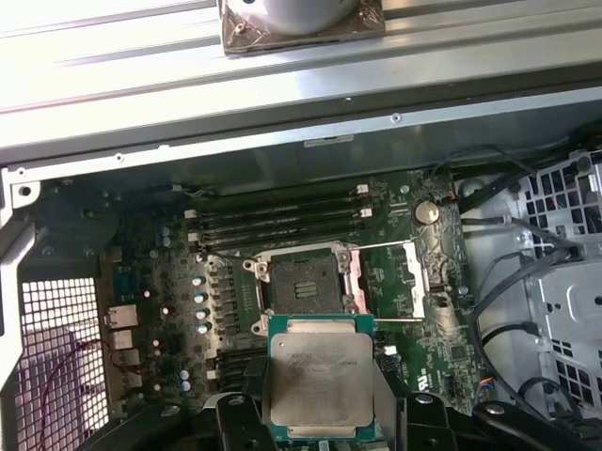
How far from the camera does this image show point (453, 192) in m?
0.326

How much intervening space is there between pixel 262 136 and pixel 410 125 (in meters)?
0.073

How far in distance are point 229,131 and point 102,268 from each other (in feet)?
0.629

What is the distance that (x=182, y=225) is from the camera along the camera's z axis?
0.331 metres

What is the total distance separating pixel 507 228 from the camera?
1.114ft

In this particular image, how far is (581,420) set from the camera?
0.257 meters

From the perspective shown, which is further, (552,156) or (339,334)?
(552,156)

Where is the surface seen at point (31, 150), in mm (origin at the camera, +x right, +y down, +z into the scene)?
(-134, -40, 185)

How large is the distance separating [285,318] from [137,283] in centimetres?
21.4

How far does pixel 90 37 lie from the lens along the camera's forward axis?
1.176ft

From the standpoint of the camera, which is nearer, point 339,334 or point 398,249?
point 339,334

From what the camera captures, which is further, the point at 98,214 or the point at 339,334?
the point at 98,214

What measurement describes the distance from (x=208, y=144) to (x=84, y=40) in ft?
0.910

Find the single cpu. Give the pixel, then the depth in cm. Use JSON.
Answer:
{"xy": [322, 376], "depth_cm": 15.6}

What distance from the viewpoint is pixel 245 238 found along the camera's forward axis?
32.9 centimetres

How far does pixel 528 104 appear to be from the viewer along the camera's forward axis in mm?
181

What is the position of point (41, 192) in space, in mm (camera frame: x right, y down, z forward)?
(-131, -19, 189)

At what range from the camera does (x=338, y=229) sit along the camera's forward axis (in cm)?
32.6
